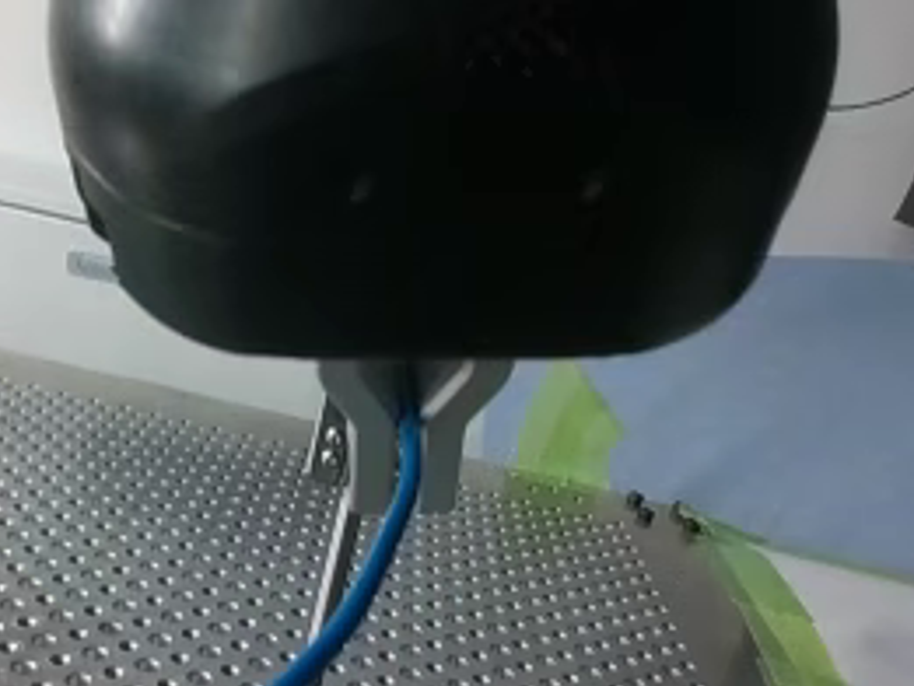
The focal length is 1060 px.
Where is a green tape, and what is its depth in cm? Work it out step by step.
Location: (572, 428)
Edges: (558, 477), (585, 378)
Apparent span = √((585 − 558)² + (477 − 378)²) = 103 px
Physical span ≈ 7.1 cm
Depth = focal length × physical span / apparent span = 1060 × 7.1 / 103 = 73.1 cm
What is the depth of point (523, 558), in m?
0.58
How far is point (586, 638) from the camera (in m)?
0.50
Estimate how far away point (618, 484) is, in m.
0.92
